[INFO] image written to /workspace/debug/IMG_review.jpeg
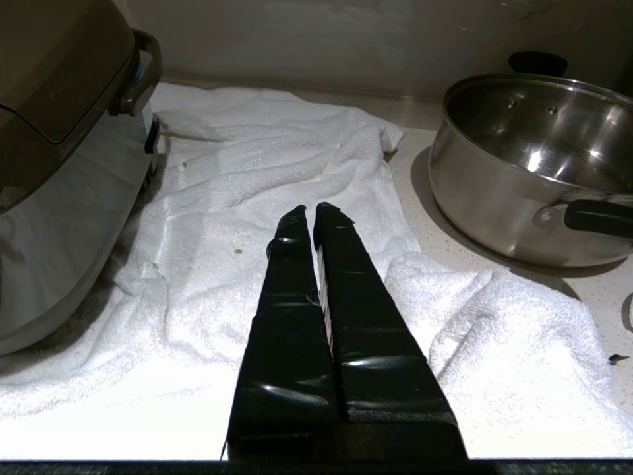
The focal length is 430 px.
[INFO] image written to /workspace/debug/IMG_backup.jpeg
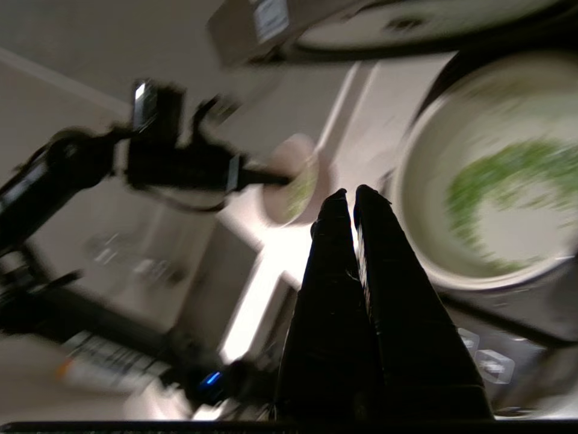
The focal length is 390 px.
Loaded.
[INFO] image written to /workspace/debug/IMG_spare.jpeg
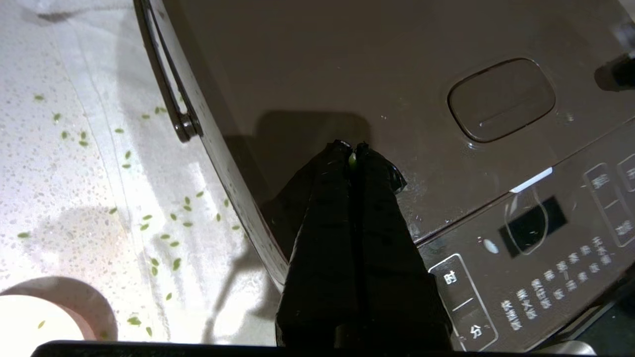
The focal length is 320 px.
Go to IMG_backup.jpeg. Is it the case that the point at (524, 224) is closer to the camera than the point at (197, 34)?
Yes.
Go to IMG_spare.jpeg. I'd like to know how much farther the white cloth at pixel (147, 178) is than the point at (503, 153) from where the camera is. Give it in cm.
Approx. 15.2 cm.
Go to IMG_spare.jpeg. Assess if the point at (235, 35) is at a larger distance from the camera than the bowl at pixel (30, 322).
No.
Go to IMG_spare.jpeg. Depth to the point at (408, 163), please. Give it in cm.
Approx. 16.3 cm.
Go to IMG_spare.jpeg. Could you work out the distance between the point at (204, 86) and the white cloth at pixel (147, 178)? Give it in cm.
Approx. 21.8 cm.
